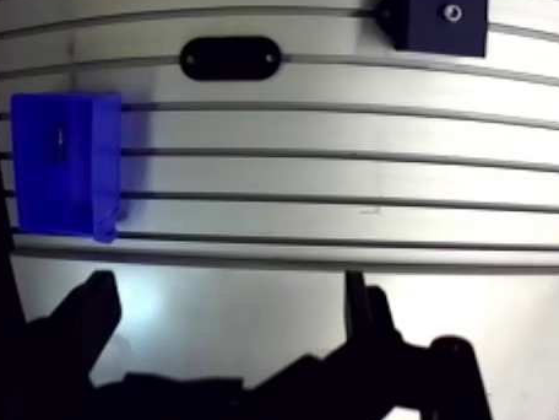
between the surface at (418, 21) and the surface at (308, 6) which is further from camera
surface at (308, 6)
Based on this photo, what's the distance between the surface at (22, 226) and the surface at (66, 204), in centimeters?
7.4
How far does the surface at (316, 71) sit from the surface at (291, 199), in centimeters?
14.2
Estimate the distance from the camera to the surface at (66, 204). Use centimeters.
53.1
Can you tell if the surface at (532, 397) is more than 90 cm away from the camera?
no
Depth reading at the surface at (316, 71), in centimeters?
46.6
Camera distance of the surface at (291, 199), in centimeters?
51.8
